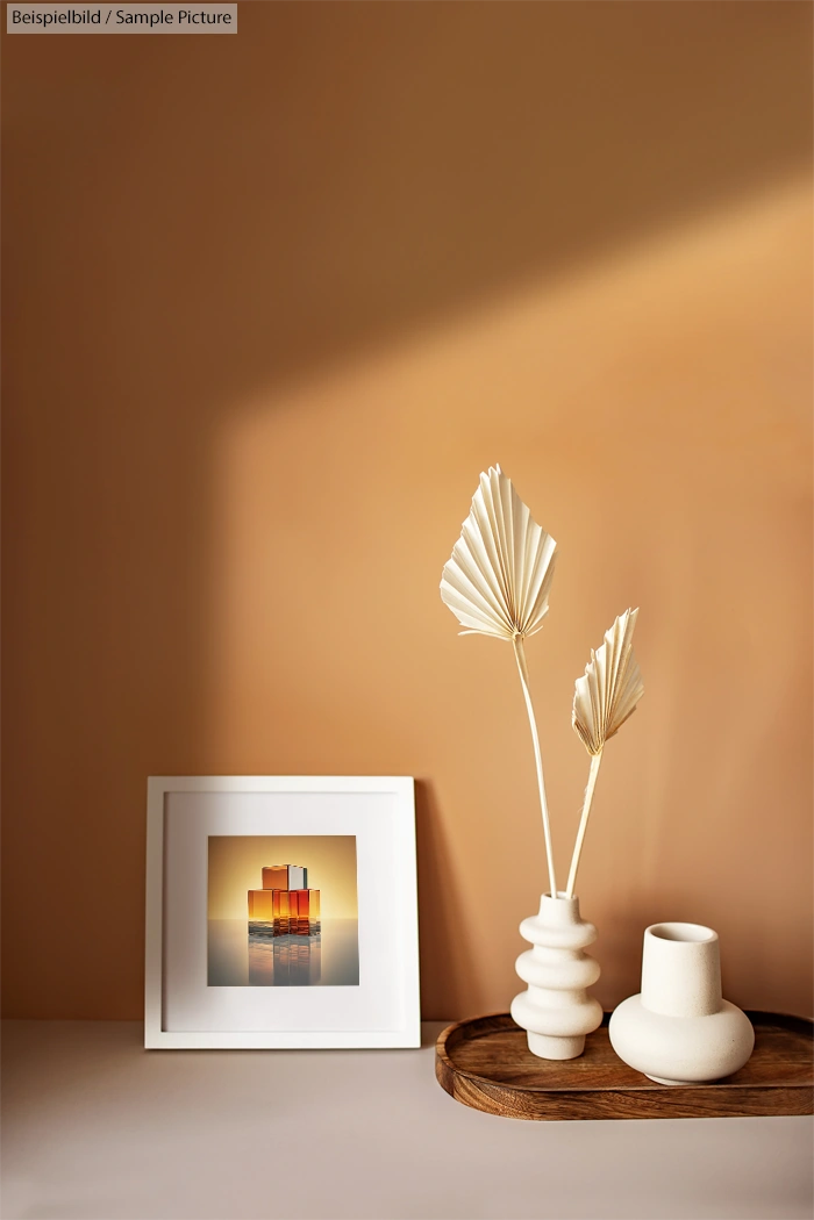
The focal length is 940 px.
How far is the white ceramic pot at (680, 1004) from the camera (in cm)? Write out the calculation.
Edges: (680, 922), (680, 1082)
Real size ≈ 16.4 cm
Apparent size = 1082 - 922 = 160 px
Distance = focal length × real size / apparent size = 940 × 16.4 / 160 = 96.3 cm
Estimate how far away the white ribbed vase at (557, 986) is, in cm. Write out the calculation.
Edges: (547, 894), (556, 1059)
Real size ≈ 17.8 cm
Apparent size = √((556 - 547)² + (1059 - 894)²) = 165 px
Distance = focal length × real size / apparent size = 940 × 17.8 / 165 = 101.4 cm
